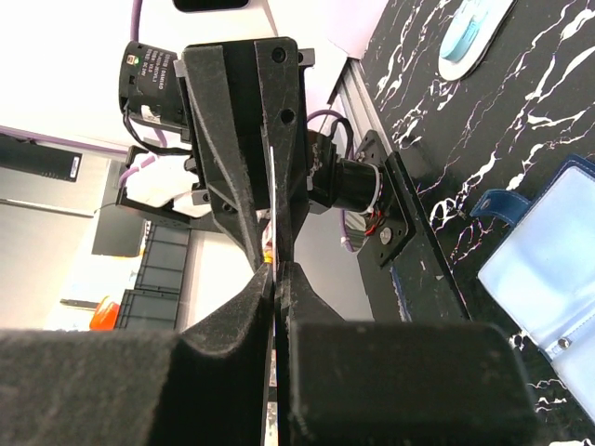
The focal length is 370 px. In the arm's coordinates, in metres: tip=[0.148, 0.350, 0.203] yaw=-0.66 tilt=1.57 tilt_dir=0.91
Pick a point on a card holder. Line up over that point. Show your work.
Card holder: pixel (537, 274)
Spot straight below the gripper: (585, 326)
Gap right in the picture ≈ -0.007 m
Gap up in the picture ≈ 0.035 m
Picture right, in the arm's axes = (cos(yaw), sin(yaw)) = (cos(-0.66), sin(-0.66)) = (0.790, -0.613)
Picture up, in the arm's axes = (-sin(yaw), cos(yaw)) = (0.613, 0.790)
Move = gap right × picture right + gap up × picture up = -0.007 × (0.790, -0.613) + 0.035 × (0.613, 0.790) = (0.016, 0.032) m
Target = tip + move = (0.148, 0.350) + (0.016, 0.032) = (0.164, 0.382) m
Length of the move = √(0.016² + 0.032²) = 0.036 m
Lined up before the move (within 0.02 m)? 0.036 ≥ 0.02, so no
